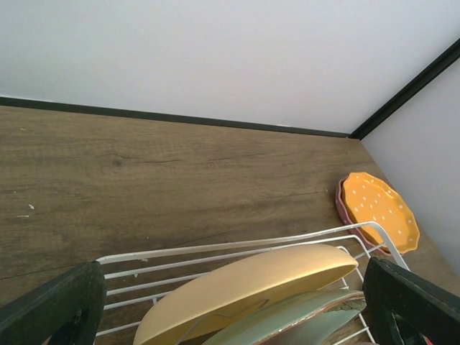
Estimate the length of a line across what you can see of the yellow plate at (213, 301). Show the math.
True size ≈ 15.2 cm
Opposite edges: (137, 332), (340, 249)
Size in pixels = sqrt((340 - 137)^2 + (332 - 249)^2) = 219 px
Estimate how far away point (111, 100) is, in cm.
47.0
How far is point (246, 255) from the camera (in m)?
0.415
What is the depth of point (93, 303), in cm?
8.7
